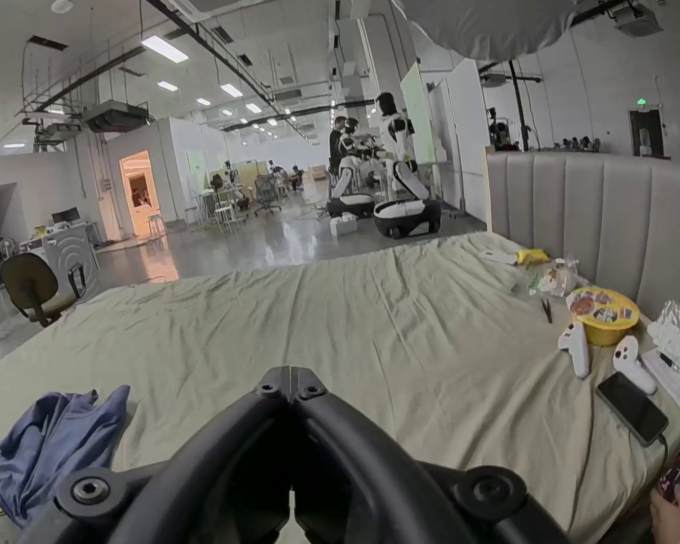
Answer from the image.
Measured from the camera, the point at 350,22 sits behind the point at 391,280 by 14.5 ft.
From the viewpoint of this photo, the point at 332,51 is 20.9 ft away.
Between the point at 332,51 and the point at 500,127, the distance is 16.6 ft.
